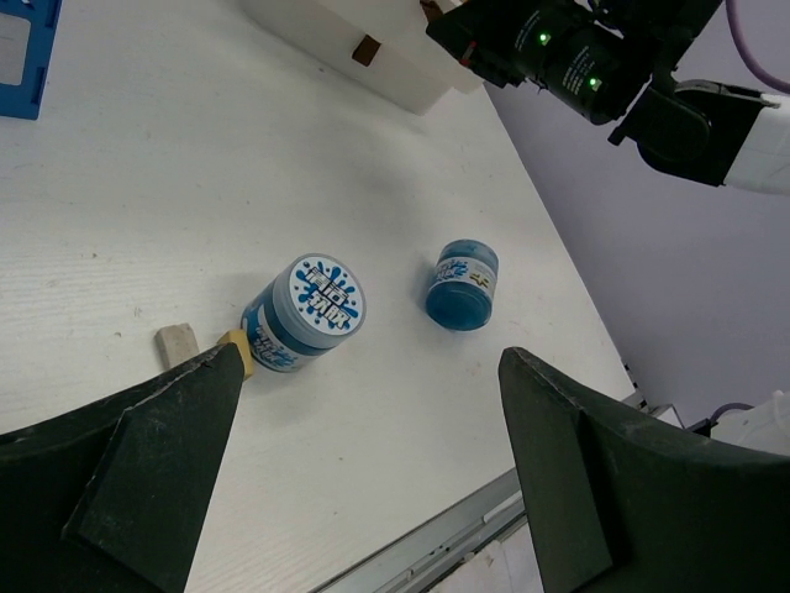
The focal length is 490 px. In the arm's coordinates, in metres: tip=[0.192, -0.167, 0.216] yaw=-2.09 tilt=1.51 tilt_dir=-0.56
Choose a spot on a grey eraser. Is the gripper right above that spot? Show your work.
Grey eraser: pixel (177, 345)
Spot straight below the gripper: (159, 484)
Error right in the image: about -0.015 m, after correcting for the viewing angle (in raw pixels, the point is right of the landing spot)
Error up in the image: about 0.080 m
Image right, in the arm's axes = (cos(yaw), sin(yaw)) = (cos(-2.09), sin(-2.09)) = (-0.496, -0.868)
Image up, in the arm's axes = (-sin(yaw), cos(yaw)) = (0.868, -0.496)
Move = error right * image right + error up * image up = -0.015 * (-0.496, -0.868) + 0.080 * (0.868, -0.496) = (0.077, -0.027) m
New position = tip + move = (0.192, -0.167) + (0.077, -0.027) = (0.269, -0.194) m
Length of the move = sqrt(0.077^2 + (-0.027)^2) = 0.082 m
Lined up (within 0.02 m)? 0.082 >= 0.02, so no
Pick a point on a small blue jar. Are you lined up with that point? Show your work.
Small blue jar: pixel (459, 302)
Spot straight below the gripper: (159, 484)
Error right in the image: about 0.213 m
Error up in the image: about 0.194 m
Image right, in the arm's axes = (cos(yaw), sin(yaw)) = (cos(-2.09), sin(-2.09)) = (-0.496, -0.868)
Image up, in the arm's axes = (-sin(yaw), cos(yaw)) = (0.868, -0.496)
Move = error right * image right + error up * image up = 0.213 * (-0.496, -0.868) + 0.194 * (0.868, -0.496) = (0.063, -0.281) m
New position = tip + move = (0.192, -0.167) + (0.063, -0.281) = (0.255, -0.448) m
Length of the move = sqrt(0.063^2 + (-0.281)^2) = 0.288 m
Lined up (within 0.02 m)? 0.288 >= 0.02, so no
